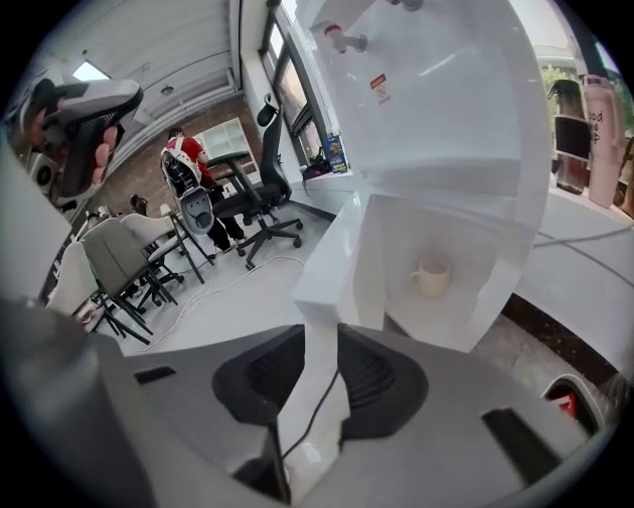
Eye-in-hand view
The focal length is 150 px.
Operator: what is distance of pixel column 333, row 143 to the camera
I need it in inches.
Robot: Roughly 39.8 in.
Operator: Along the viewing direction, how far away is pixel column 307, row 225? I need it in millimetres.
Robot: Its depth is about 1460 mm.
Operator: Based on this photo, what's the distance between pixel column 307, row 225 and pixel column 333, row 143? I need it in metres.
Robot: Straight line: 0.753 m.
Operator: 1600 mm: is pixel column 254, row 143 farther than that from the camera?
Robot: Yes.
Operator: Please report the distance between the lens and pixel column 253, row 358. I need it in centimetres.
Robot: Looks like 5.9 cm.
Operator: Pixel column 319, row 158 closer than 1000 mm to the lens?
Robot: No.
